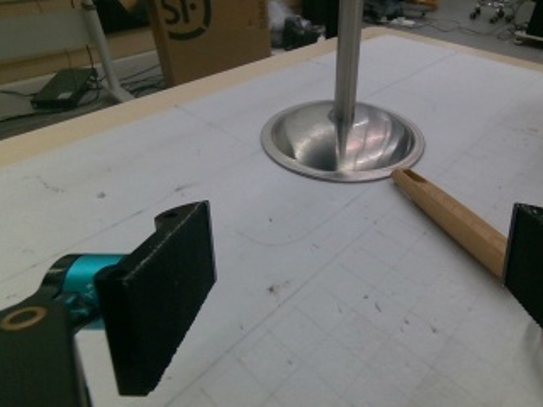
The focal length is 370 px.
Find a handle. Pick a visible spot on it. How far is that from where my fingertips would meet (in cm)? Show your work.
Where the fingertips would meet: pixel (355, 224), depth ≈ 11.2 cm
Handle: pixel (470, 231), depth ≈ 21.9 cm
Ahead = object depth − fingertip depth = 21.9 − 11.2 = 10.7 cm
Right of the fingertips ≈ 7.9 cm
Down from the fingertips ≈ 1.1 cm
Total distance = √(ahead² + right² + down²) = √(10.7² + 7.9² + 1.1²) = 13.3 cm
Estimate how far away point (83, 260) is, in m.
0.076
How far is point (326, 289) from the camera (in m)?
0.204
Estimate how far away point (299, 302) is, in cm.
19.6
